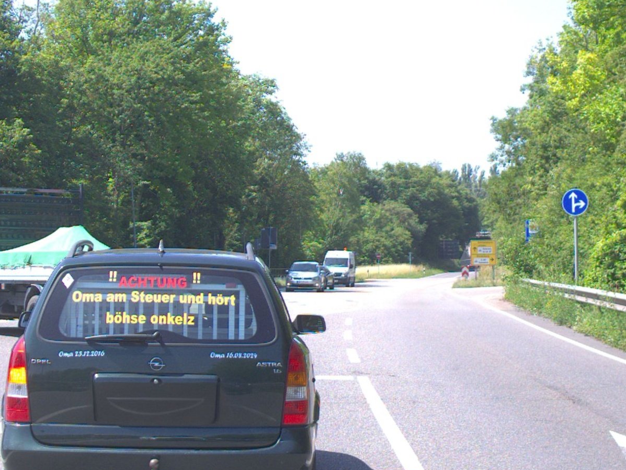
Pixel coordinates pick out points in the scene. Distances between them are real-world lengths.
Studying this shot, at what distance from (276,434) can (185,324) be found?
3.25 feet

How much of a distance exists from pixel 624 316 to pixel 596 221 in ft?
61.6

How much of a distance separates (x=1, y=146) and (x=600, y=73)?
27063 mm

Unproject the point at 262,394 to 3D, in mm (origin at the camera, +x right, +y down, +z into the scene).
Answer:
(-243, 772, 8729)

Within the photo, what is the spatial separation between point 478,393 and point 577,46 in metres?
44.5

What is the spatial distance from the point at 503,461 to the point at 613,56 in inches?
1609

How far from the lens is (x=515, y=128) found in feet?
259

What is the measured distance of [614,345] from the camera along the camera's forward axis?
27.6m

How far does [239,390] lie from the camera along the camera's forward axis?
28.6ft

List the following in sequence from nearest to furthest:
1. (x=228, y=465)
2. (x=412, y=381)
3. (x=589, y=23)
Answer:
1. (x=228, y=465)
2. (x=412, y=381)
3. (x=589, y=23)

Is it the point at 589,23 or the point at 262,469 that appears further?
the point at 589,23

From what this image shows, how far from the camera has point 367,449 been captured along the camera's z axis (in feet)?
43.2

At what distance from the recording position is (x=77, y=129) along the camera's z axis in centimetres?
7758

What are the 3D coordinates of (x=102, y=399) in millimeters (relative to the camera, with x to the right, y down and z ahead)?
(-1026, 792, 8691)

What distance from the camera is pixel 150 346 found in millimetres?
8751

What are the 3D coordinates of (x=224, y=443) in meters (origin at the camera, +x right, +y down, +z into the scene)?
(-0.43, 1.00, 8.67)

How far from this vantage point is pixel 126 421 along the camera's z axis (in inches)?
342

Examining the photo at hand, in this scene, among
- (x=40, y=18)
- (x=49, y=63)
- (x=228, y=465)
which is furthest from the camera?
(x=40, y=18)

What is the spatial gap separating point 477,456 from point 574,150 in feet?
187

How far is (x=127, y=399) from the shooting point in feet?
28.8

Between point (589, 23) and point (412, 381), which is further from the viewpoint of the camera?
point (589, 23)

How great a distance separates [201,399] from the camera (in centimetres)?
867

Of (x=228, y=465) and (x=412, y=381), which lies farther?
(x=412, y=381)
